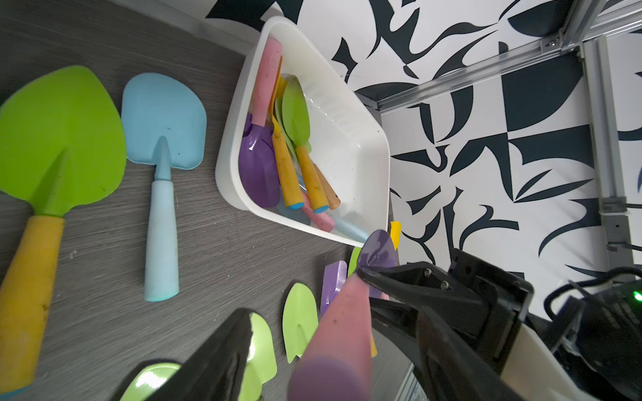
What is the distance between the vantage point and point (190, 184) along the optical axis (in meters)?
0.253

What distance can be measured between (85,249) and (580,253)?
822 millimetres

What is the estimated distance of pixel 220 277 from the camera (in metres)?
0.273

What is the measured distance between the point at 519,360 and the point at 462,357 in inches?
4.22

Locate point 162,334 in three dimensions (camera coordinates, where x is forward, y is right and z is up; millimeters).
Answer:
(227, -152, -121)

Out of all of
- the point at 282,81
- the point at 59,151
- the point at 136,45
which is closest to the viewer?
the point at 59,151

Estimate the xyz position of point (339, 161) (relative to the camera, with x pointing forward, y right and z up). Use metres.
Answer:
(0.472, 0.039, 0.078)

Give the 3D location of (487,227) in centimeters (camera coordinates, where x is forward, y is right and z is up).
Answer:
(58.6, 43.9, -6.6)

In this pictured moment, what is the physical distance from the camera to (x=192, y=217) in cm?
25.3

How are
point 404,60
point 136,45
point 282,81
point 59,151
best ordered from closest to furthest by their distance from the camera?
point 59,151, point 136,45, point 282,81, point 404,60

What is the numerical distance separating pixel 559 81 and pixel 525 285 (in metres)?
0.592

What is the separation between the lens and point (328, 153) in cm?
44.5

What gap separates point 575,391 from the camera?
9.8cm

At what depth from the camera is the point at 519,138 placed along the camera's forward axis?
526 mm

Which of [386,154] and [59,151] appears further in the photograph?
[386,154]

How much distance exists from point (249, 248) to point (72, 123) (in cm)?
19.4

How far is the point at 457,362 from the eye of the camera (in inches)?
2.58

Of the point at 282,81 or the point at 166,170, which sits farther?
the point at 282,81

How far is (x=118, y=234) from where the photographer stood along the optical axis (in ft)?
0.676

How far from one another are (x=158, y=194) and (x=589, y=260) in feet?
2.603

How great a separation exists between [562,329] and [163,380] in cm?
33.5

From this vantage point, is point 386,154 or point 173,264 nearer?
point 173,264

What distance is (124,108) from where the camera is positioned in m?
0.203
